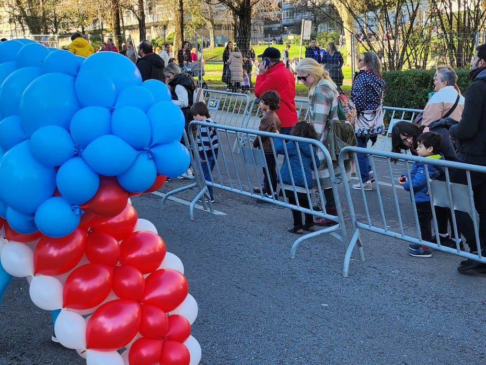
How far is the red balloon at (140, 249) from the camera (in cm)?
349.0
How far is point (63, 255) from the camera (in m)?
3.37
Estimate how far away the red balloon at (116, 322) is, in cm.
333.6
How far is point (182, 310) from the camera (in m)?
3.68
